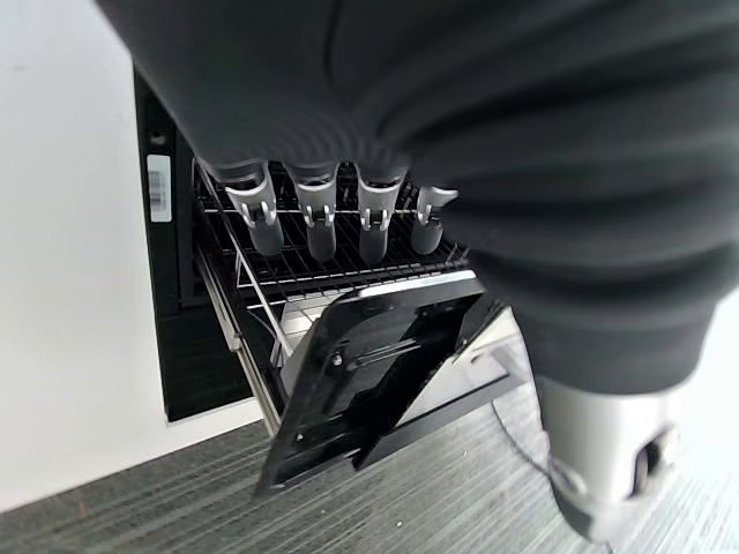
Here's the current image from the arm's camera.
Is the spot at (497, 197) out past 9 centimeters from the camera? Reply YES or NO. NO
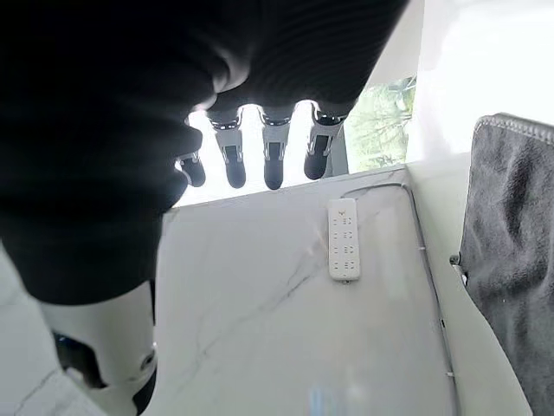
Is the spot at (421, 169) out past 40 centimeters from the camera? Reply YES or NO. YES
